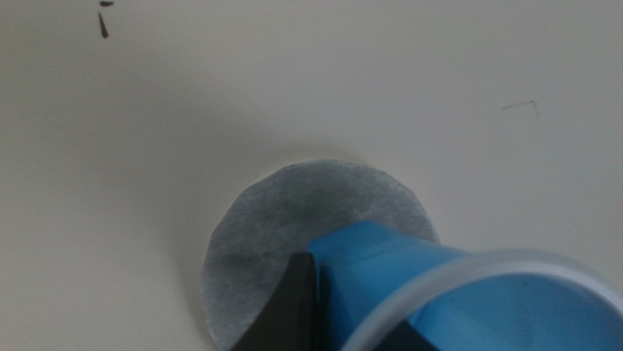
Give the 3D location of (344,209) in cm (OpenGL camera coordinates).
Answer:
(1.0, -1.1, -15.1)

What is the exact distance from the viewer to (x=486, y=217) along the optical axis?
0.565ft

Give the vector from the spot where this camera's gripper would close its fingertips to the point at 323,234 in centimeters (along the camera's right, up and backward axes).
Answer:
(-0.1, 0.9, -3.1)

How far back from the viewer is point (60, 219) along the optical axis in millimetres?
145

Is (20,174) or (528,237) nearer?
(20,174)

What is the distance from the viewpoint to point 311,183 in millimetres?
149

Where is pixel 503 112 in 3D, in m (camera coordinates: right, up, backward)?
(0.075, 0.026, -0.176)

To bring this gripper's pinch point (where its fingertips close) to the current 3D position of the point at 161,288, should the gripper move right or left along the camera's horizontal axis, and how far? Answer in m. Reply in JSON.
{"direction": "left", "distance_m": 0.056}

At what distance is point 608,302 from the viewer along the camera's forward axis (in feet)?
0.59

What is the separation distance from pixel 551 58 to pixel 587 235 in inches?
2.91

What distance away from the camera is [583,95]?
0.18m

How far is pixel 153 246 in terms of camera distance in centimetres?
15.0

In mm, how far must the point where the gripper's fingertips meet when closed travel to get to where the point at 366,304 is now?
32

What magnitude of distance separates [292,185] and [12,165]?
91 millimetres

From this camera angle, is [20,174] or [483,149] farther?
[483,149]

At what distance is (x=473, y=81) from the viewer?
17.4 centimetres

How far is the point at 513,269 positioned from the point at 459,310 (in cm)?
2.9

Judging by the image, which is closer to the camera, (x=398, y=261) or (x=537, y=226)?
(x=398, y=261)

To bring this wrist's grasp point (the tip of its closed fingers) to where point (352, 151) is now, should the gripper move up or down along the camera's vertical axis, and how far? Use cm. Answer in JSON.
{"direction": "up", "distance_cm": 3.8}

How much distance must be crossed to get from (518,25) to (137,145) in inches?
6.03

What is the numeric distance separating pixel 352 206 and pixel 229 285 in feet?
0.16

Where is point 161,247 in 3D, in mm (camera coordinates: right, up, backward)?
(-53, -24, -150)

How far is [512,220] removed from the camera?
0.17 m

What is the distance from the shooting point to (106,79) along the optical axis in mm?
149

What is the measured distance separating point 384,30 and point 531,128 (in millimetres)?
71
